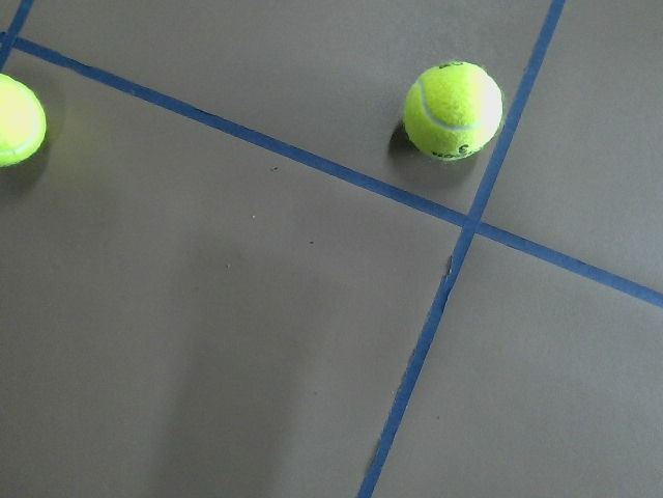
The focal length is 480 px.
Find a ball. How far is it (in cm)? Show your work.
Location: (452, 116)
Edges: (419, 77), (485, 144)
Apparent size = √((485 - 419)² + (144 - 77)²) = 94 px
Real size ≈ 6.5 cm
Distance = focal length × real size / apparent size = 480 × 6.5 / 94 = 33.2 cm
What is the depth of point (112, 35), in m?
0.388
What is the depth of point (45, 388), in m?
0.369
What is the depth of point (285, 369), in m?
0.367
